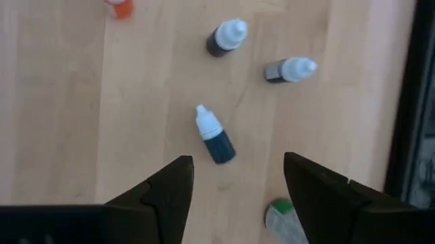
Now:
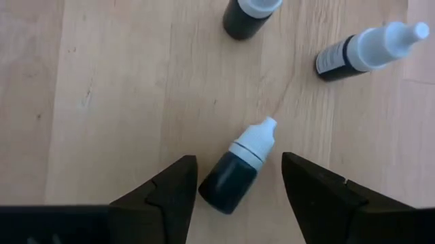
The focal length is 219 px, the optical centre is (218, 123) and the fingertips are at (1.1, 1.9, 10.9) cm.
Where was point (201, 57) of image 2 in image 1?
[192, 66]
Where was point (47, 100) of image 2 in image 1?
[96, 95]
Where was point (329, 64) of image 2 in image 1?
[272, 75]
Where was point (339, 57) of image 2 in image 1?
[276, 73]
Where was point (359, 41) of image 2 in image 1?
[285, 66]
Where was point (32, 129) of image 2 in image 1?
[88, 114]
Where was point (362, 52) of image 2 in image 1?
[287, 72]
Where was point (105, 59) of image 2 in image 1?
[130, 68]
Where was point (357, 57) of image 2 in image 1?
[284, 74]
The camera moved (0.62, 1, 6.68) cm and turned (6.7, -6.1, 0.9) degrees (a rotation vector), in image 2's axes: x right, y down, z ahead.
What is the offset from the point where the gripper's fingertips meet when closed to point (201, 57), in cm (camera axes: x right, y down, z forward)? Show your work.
Match in image 1: (192, 66)
Lens distortion: small
With the camera's turn undone = (192, 66) rotated by (-6.7, 6.1, -0.9) degrees = (215, 93)
Parallax in y = 93 − 57 = 36 px
Pixels from centre = 93 − 123 = -30 px
Depth = (focal length × move down − pixels from centre × move ahead) / parallax = (219 × 1 − (-30) × 6.68) / 36 = (219 − (-200.4)) / 36 = 419.4 / 36 = 11.6 cm
Right of the camera = (x − centre x) × depth / focal length = (201 − 218) × 11.6 / 219 = -0.9 cm
Down from the camera = (y − centre y) × depth / focal length = (57 − 123) × 11.6 / 219 = -3.5 cm
From the fingertips = (right, down, depth) − fingertips = (-0.9, -3.5, 11.6) − (1.1, 1.9, 10.9) = (-2.0, -5.4, 0.7) cm
If I closed now, would that point be between the fingertips? no
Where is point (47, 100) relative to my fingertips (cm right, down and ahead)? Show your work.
Match in image 1: (96, 95)
Lens distortion: small
With the camera's turn undone = (96, 95) rotated by (-6.7, 6.1, -0.9) degrees = (126, 123)
Parallax in x = 126 − 47 = 79 px
Pixels from centre = 126 − 218 = -92 px
Depth = (focal length × move right − pixels from centre × move ahead) / parallax = (219 × 0.62 − (-92) × 6.68) / 79 = (135.78 − (-614.56)) / 79 = 750.34 / 79 = 9.5 cm
Right of the camera ≈ -7.6 cm
Down from the camera ≈ -1.0 cm
From the fingertips = (right, down, depth) − fingertips = (-7.6, -1.0, 9.5) − (1.1, 1.9, 10.9) = (-8.7, -2.9, -1.4) cm
If I closed now, would that point be between the fingertips? no
